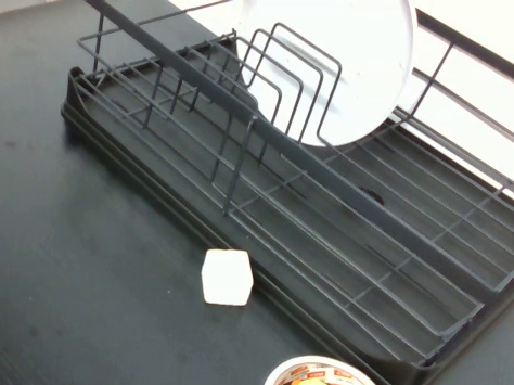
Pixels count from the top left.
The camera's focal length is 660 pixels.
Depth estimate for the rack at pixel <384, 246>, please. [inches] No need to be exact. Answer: 24 inches
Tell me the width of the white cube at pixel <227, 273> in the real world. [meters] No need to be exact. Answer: 0.04 meters
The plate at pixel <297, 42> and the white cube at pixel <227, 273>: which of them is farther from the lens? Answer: The plate
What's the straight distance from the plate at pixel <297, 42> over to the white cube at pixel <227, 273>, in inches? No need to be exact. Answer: 12 inches
